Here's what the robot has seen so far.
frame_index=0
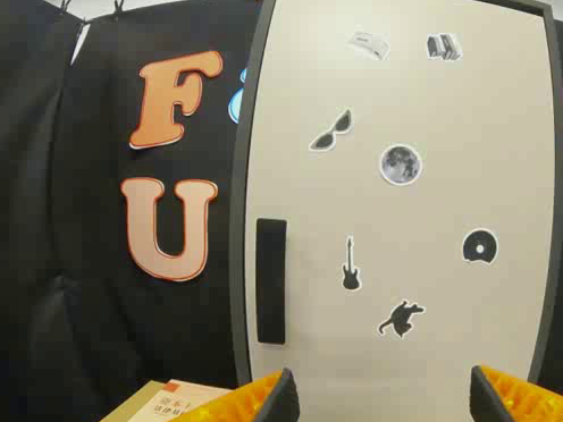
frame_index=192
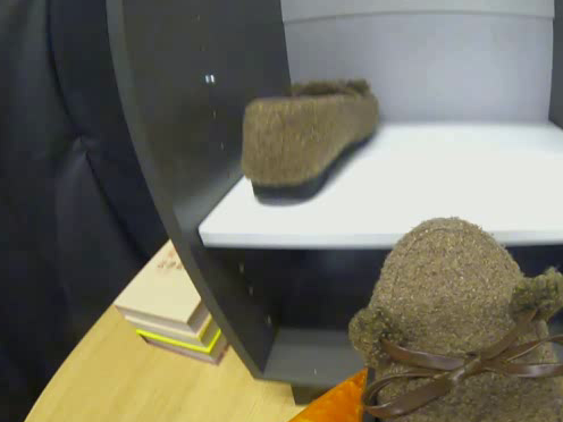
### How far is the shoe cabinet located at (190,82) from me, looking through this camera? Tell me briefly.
Estimated at 263 millimeters.

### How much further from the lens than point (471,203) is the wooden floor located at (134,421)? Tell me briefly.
The gap is 203 millimeters.

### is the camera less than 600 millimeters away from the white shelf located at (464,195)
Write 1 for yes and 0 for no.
1

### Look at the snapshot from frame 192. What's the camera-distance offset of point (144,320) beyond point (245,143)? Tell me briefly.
The gap is 252 millimeters.

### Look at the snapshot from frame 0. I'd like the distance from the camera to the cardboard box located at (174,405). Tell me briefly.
About 636 millimeters from the camera.

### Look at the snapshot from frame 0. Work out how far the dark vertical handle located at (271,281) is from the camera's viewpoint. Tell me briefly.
363 millimeters, roughly.

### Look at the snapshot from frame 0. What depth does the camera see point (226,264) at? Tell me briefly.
Approximately 942 millimeters.

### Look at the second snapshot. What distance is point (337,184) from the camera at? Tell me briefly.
About 299 millimeters from the camera.

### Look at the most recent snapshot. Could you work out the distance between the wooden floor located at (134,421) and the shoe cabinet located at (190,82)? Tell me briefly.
They're about 510 millimeters apart.

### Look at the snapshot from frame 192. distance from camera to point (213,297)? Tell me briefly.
Somewhere near 297 millimeters.

